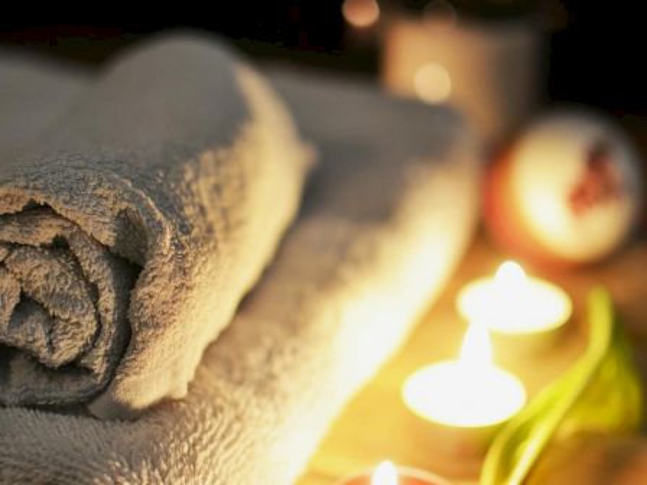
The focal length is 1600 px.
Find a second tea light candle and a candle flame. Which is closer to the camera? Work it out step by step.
Second tea light candle: pixel (516, 303), depth: about 54.9 cm
Candle flame: pixel (477, 347), depth: about 49.5 cm
Depths: 49.5 < 54.9
Closer: candle flame
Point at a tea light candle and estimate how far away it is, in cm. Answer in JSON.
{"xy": [465, 389], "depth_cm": 49.7}
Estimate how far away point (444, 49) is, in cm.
69.7
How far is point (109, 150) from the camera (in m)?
0.438
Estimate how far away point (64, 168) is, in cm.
42.0
